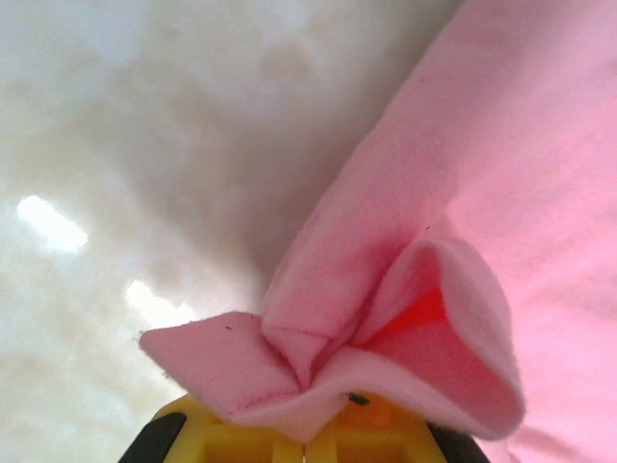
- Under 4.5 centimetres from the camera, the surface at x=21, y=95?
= No
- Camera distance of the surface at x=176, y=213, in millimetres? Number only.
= 109
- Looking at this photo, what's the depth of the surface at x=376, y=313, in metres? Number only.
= 0.09
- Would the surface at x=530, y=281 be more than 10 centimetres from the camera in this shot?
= Yes
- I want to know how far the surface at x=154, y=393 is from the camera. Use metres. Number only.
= 0.13
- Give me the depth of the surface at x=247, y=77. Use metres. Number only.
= 0.10
